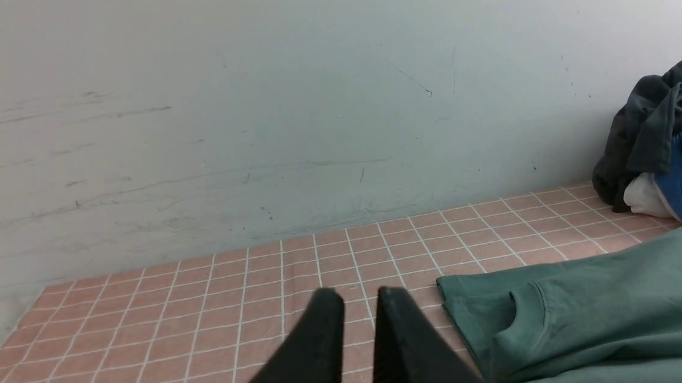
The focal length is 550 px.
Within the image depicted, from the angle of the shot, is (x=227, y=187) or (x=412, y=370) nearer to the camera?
(x=412, y=370)

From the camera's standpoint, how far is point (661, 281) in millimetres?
488

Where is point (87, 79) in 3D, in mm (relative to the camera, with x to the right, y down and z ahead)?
(-300, -133, 657)

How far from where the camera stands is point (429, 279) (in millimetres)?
642

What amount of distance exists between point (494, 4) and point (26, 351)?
27.61 inches

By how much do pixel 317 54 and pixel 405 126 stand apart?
158 millimetres

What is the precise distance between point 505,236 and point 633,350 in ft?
0.901

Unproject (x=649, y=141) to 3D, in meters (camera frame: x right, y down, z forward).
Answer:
(0.372, -0.060, 0.657)

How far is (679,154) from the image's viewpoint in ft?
2.117

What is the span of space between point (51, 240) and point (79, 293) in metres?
0.081

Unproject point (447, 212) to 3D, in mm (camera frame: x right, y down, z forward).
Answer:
(156, 30, 796)

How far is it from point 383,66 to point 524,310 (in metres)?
0.357

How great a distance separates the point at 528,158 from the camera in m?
0.808

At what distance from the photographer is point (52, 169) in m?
0.699

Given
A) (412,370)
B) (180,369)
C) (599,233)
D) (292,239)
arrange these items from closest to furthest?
(412,370) < (180,369) < (599,233) < (292,239)

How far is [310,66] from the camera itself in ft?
2.274

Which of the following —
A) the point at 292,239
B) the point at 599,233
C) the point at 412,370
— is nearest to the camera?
the point at 412,370

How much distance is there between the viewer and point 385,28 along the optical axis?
27.13 inches

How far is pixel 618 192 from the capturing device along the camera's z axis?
2.357 ft

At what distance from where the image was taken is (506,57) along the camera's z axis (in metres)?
0.734

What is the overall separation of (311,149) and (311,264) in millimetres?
155

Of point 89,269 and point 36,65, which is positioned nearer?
point 36,65
